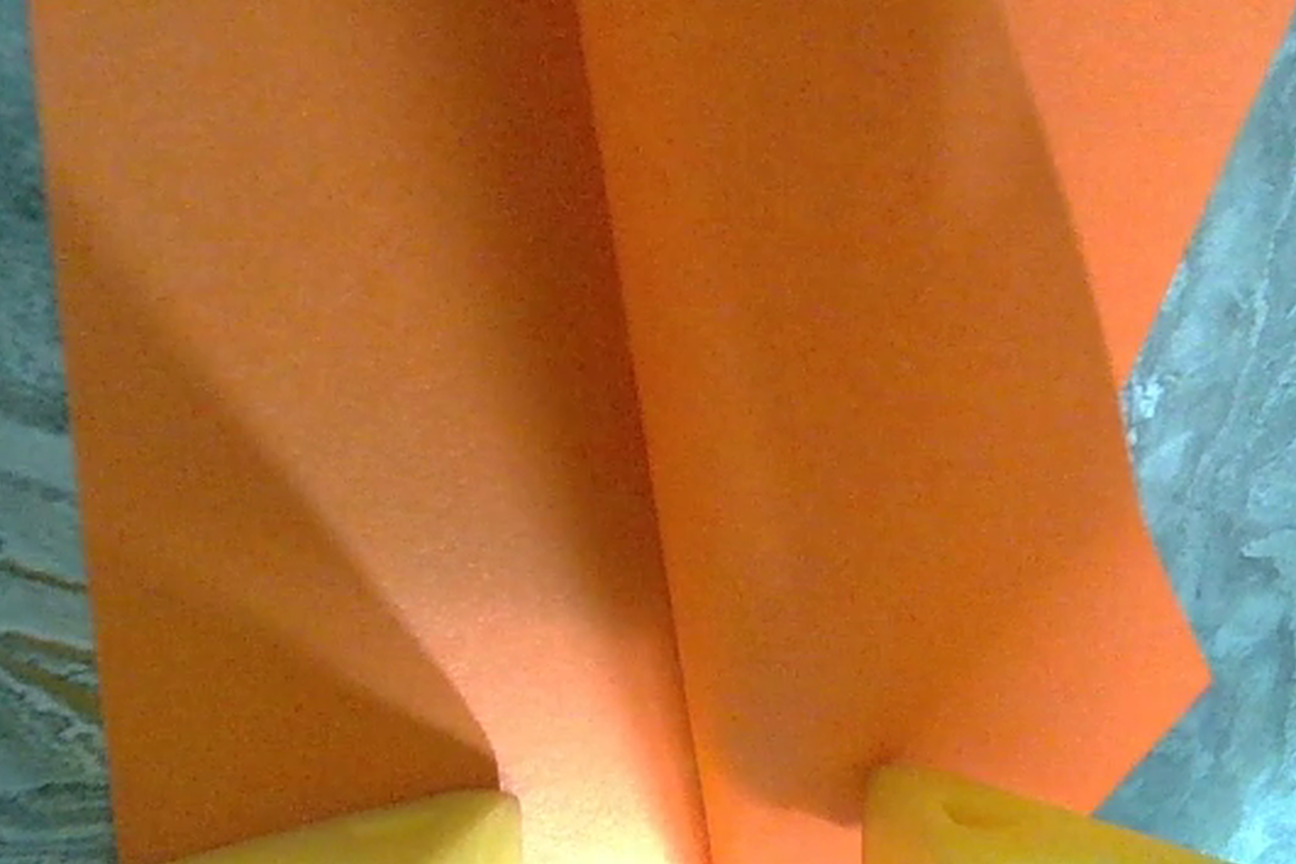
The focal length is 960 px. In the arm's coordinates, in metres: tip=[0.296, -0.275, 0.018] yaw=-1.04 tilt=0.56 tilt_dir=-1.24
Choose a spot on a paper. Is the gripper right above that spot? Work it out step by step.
Paper: at (840, 362)
Spot straight below the gripper: (646, 788)
Error right in the picture ≈ 0.019 m
Error up in the picture ≈ 0.043 m
Picture right, in the arm's axes = (cos(yaw), sin(yaw)) = (cos(-1.04), sin(-1.04)) = (0.506, -0.862)
Picture up, in the arm's axes = (-sin(yaw), cos(yaw)) = (0.862, 0.506)
Move = error right × picture right + error up × picture up = 0.019 × (0.506, -0.862) + 0.043 × (0.862, 0.506) = (0.047, 0.005) m
Target = tip + move = (0.296, -0.275) + (0.047, 0.005) = (0.343, -0.270) m
Length of the move = √(0.047² + 0.005²) = 0.047 m
Lined up (within 0.02 m)? 0.047 ≥ 0.02, so no
